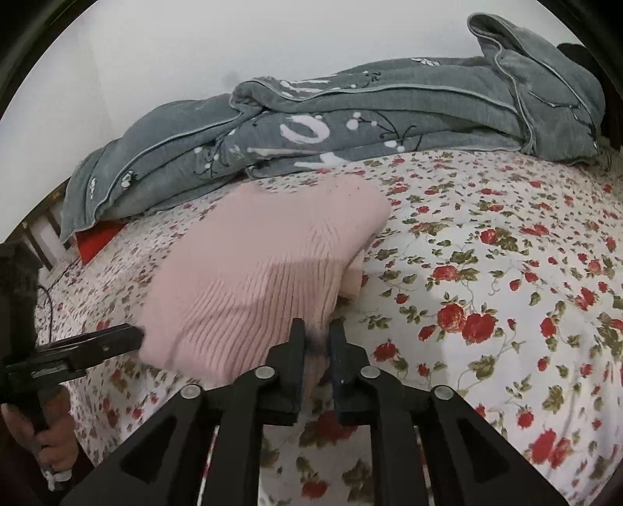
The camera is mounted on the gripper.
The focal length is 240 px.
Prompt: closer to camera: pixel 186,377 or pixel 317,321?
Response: Pixel 317,321.

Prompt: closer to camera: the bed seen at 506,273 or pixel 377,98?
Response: The bed seen at 506,273.

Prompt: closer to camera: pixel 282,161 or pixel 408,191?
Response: Pixel 408,191.

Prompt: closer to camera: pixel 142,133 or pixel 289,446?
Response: Pixel 289,446.

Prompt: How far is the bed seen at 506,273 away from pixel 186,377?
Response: Around 0.254 m.

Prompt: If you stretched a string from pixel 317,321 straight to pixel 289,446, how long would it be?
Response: Around 0.074 m.

